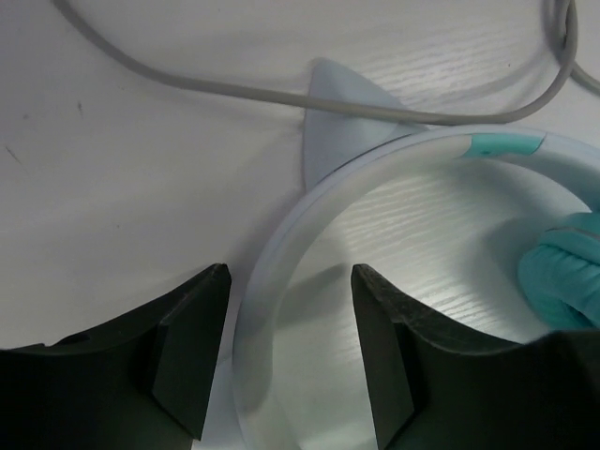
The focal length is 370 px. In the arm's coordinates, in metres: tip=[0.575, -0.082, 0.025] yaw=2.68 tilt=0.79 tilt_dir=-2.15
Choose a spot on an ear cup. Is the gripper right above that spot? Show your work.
Ear cup: pixel (559, 272)
Where the gripper would land: (288, 270)
Gap right in the picture: about 0.090 m
Gap up in the picture: about 0.003 m
Picture right, in the arm's axes = (cos(yaw), sin(yaw)) = (cos(2.68), sin(2.68)) = (-0.895, 0.445)
Picture up, in the arm's axes = (-sin(yaw), cos(yaw)) = (-0.445, -0.895)
Move = gap right * picture right + gap up * picture up = 0.090 * (-0.895, 0.445) + 0.003 * (-0.445, -0.895) = (-0.082, 0.037) m
New position = tip + move = (0.575, -0.082) + (-0.082, 0.037) = (0.493, -0.045) m
Distance to move = sqrt((-0.082)^2 + 0.037^2) = 0.090 m
Lined up (within 0.02 m)? 0.090 >= 0.02, so no
